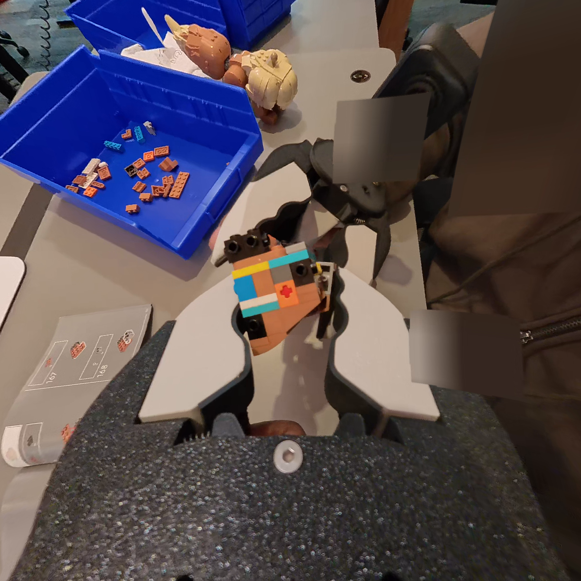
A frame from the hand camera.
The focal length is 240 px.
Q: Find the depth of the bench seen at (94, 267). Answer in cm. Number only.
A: 34.7
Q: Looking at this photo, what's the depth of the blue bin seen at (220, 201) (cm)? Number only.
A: 31.9
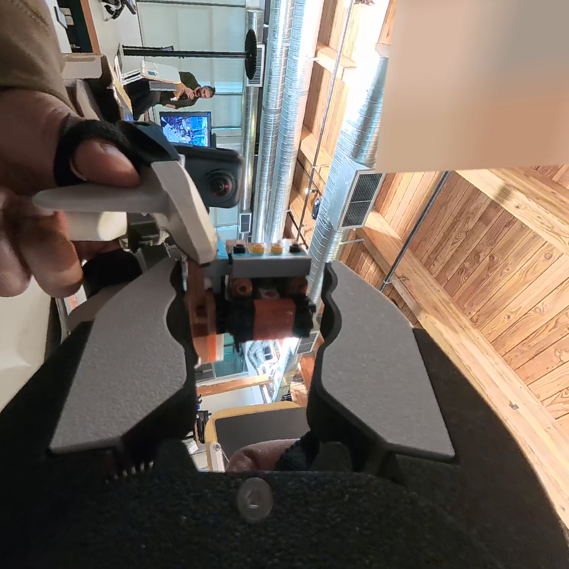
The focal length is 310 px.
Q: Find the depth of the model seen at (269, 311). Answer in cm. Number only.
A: 12.1
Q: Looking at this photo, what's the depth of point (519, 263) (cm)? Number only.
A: 253.6
